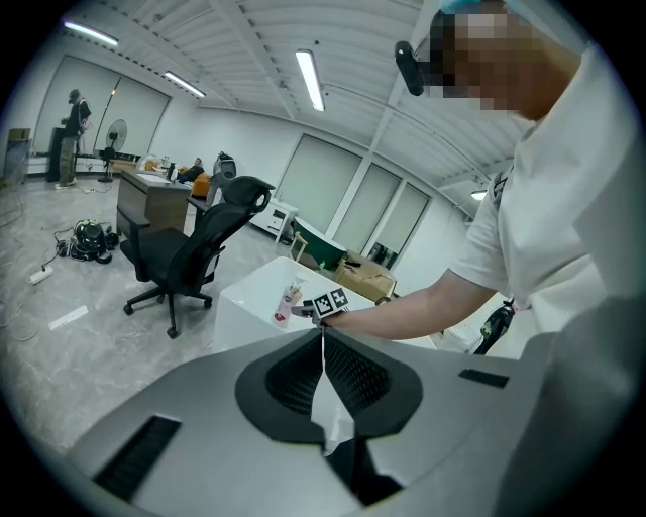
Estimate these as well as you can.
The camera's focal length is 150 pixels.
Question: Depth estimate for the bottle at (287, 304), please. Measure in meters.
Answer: Roughly 0.536 meters

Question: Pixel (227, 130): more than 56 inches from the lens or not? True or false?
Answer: True

